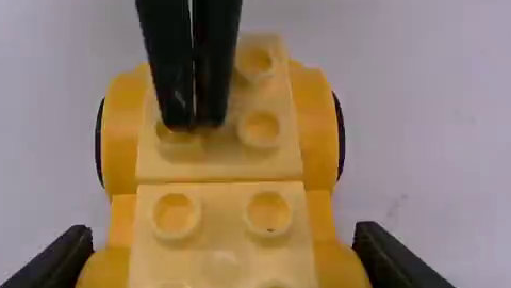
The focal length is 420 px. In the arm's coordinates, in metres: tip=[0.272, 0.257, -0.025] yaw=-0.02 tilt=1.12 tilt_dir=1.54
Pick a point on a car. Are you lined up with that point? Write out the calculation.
Car: pixel (219, 208)
Where the gripper would land if lowered straight down: (229, 248)
Error right in the image ≈ -0.002 m
Error up in the image ≈ 0.001 m
Image right, in the arm's axes = (cos(yaw), sin(yaw)) = (cos(-0.02), sin(-0.02)) = (1.000, -0.020)
Image up, in the arm's axes = (-sin(yaw), cos(yaw)) = (0.020, 1.000)
Move = error right * image right + error up * image up = -0.002 * (1.000, -0.020) + 0.001 * (0.020, 1.000) = (-0.002, 0.001) m
Goal = tip + move = (0.272, 0.257) + (-0.002, 0.001) = (0.270, 0.258) m
Length of the move = sqrt((-0.002)^2 + 0.001^2) = 0.002 m
Lined up (within 0.02 m)? 0.002 < 0.02, so yes
